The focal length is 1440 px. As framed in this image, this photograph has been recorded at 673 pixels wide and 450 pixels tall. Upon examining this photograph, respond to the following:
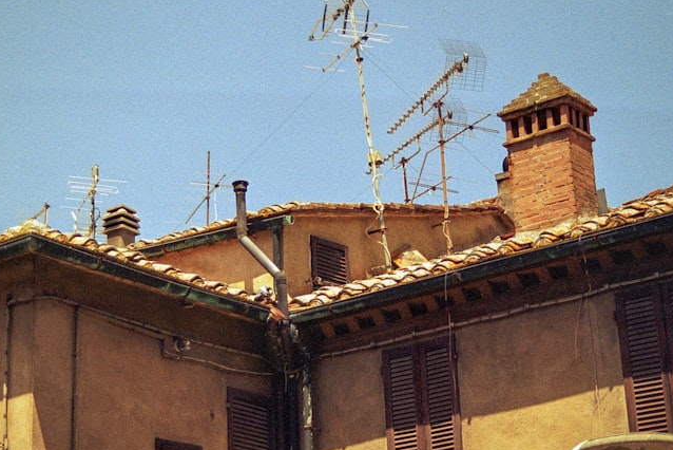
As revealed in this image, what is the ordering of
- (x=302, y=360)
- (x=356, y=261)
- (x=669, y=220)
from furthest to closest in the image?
(x=356, y=261) → (x=302, y=360) → (x=669, y=220)

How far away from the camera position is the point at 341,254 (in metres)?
20.2

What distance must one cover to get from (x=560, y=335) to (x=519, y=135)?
4.06 m

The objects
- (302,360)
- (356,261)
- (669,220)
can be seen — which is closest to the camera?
(669,220)

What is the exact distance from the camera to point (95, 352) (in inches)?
597

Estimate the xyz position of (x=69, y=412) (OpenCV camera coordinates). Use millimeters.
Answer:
(-2725, 1909, 14632)

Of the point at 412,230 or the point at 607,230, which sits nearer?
the point at 607,230

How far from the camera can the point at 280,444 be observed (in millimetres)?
17162

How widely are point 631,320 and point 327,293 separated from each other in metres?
3.80

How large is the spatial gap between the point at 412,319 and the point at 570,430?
2345 millimetres

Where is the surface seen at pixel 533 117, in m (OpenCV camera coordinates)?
(2.56, -1.39, 18.82)

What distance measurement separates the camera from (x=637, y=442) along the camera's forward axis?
12.2 meters

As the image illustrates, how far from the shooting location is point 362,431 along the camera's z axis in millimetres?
16695

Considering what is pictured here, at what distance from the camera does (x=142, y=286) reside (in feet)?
51.8

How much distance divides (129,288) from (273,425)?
2.71 metres

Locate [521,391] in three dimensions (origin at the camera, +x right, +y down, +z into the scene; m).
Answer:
(2.00, 1.79, 15.69)

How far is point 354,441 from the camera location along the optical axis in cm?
1672

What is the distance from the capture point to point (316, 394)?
17231 mm

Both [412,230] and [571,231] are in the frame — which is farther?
[412,230]

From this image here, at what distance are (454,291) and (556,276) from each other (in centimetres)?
123

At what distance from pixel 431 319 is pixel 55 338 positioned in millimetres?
4359

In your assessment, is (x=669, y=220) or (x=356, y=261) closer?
(x=669, y=220)

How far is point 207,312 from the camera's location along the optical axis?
55.0ft
